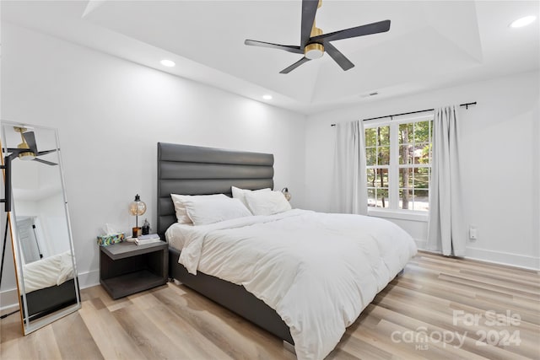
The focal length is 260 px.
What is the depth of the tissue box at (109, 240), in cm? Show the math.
Endpoints: (97, 242), (124, 237)
Real size ≈ 29.1 cm
Size in the image = √((124 - 97)² + (242 - 237)²) = 27 px
Distance from the camera = focal length × real size / size in the image = 260 × 29.1 / 27 = 280.2 cm
